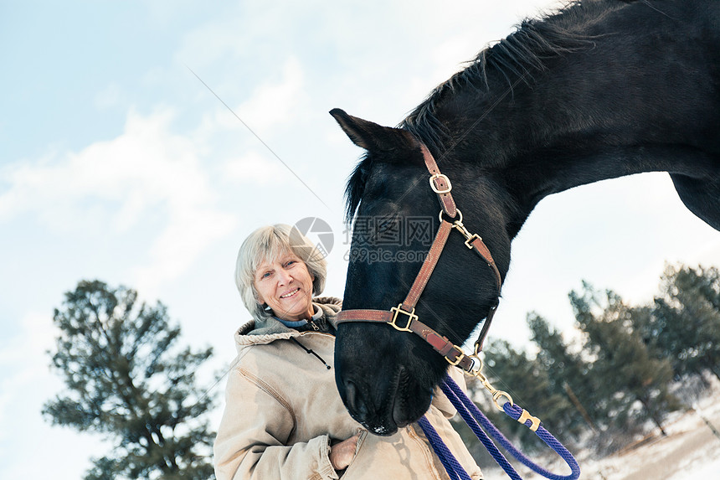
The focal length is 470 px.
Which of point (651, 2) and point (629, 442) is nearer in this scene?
point (651, 2)

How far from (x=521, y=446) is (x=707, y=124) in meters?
33.2

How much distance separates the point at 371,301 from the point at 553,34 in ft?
4.73

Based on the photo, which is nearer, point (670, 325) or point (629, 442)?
point (629, 442)

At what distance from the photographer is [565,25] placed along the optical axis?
2158 millimetres

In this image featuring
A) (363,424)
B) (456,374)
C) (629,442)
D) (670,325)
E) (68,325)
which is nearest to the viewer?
(363,424)

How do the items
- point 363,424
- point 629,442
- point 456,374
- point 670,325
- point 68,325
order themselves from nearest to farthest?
point 363,424 < point 456,374 < point 68,325 < point 629,442 < point 670,325

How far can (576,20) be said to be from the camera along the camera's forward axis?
216 centimetres

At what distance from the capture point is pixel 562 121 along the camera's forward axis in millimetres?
2076

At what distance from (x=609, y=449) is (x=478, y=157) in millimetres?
35882

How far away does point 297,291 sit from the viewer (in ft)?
7.95

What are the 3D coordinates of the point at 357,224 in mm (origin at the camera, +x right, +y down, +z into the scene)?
(-9, -63, 1986)

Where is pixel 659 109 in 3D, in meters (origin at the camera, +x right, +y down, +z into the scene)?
(1.29, -0.56, 2.04)

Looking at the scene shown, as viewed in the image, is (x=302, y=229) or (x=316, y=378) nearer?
(x=316, y=378)

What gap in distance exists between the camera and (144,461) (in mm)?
11922

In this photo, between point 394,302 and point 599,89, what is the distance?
129 cm

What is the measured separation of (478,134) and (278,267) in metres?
1.17

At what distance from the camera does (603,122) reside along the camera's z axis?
2.07m

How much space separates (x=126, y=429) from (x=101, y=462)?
1.09 meters

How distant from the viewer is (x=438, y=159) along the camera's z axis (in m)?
2.00

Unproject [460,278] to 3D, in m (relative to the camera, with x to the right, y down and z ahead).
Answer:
(0.41, 0.16, 1.93)

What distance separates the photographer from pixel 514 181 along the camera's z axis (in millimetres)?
2111

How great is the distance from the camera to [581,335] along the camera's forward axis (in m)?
32.5
